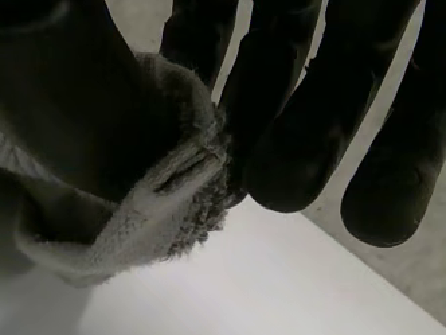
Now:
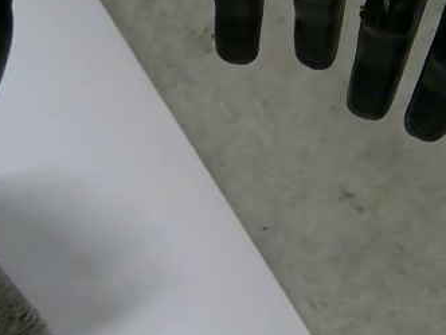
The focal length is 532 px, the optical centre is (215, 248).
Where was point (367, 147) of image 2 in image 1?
[377, 114]
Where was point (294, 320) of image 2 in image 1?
[369, 272]
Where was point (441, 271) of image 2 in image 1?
out of view
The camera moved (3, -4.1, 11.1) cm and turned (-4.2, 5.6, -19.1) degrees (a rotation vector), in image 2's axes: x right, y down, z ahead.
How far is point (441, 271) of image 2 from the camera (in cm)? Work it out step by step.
Match in image 1: out of view, so can't triangulate
Depth by eye ≈ 51.4 cm
